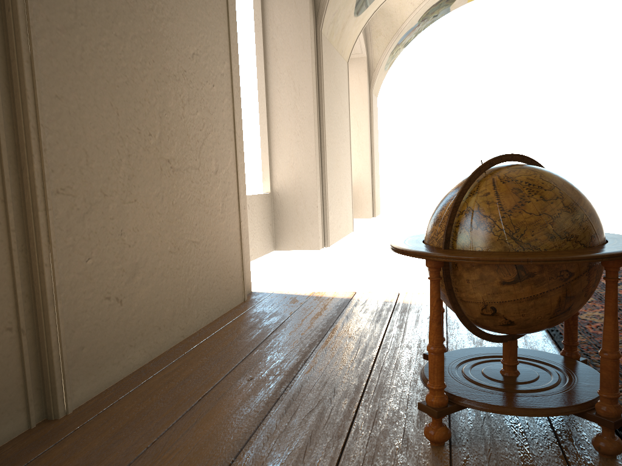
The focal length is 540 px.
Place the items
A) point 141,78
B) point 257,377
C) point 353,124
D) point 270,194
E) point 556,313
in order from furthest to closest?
1. point 353,124
2. point 270,194
3. point 141,78
4. point 257,377
5. point 556,313

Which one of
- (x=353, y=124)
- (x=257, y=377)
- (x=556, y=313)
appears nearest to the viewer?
(x=556, y=313)

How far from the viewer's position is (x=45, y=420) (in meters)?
3.19

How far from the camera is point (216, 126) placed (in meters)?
5.49

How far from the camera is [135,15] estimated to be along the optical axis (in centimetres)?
405

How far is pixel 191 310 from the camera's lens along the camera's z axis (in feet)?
16.0

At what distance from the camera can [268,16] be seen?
10075mm

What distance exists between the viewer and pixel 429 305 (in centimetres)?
563

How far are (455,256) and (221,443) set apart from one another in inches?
60.7

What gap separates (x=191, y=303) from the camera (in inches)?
192

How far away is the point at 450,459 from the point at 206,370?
1.96 meters

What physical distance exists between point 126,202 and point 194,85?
1620 mm

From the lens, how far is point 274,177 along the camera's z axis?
10.4 metres

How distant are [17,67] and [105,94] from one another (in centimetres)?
75

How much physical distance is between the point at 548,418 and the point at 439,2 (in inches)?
651

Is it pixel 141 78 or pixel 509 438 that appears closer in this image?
pixel 509 438

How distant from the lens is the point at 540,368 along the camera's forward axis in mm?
3054

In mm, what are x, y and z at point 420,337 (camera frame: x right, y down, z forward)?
(921, 790, 4524)

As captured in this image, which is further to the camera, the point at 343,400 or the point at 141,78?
the point at 141,78

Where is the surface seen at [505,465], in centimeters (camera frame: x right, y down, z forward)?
(90, 102, 249)

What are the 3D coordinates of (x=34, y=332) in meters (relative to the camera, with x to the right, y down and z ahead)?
(-1.61, 0.52, 3.14)

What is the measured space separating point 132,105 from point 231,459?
266 centimetres

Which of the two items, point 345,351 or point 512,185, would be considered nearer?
point 512,185
